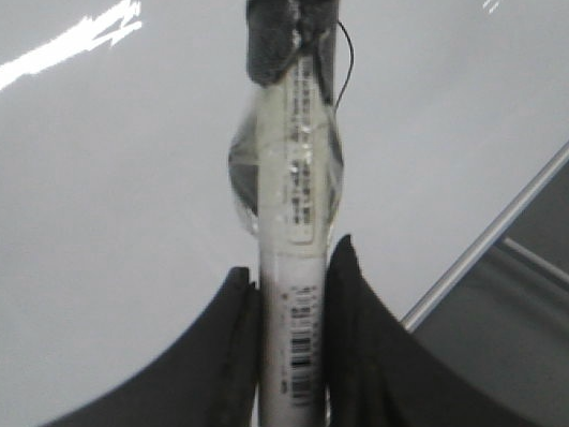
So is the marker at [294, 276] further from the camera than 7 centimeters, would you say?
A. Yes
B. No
A. Yes
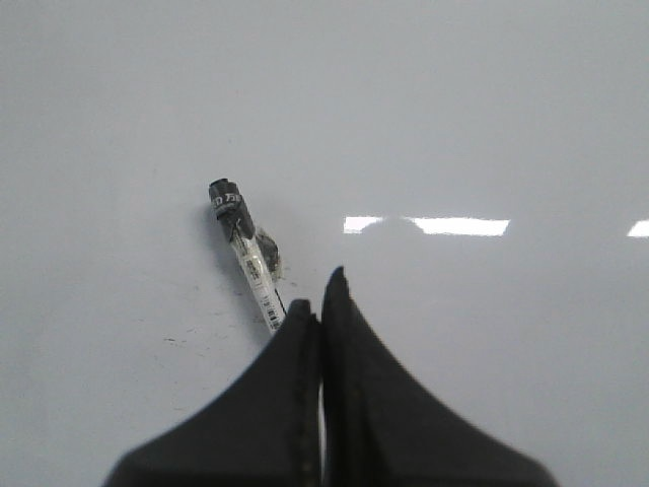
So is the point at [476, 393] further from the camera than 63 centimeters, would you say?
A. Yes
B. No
B. No
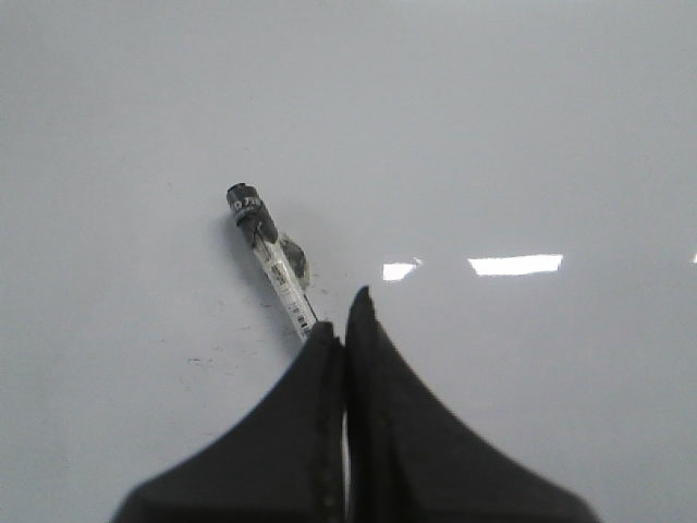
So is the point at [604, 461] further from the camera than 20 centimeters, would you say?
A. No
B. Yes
B. Yes
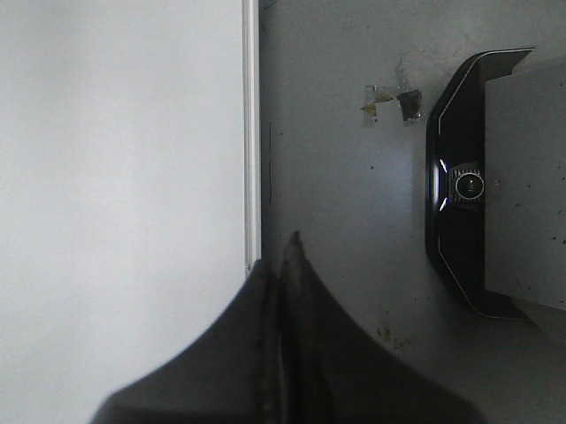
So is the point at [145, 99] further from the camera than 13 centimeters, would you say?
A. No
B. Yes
B. Yes
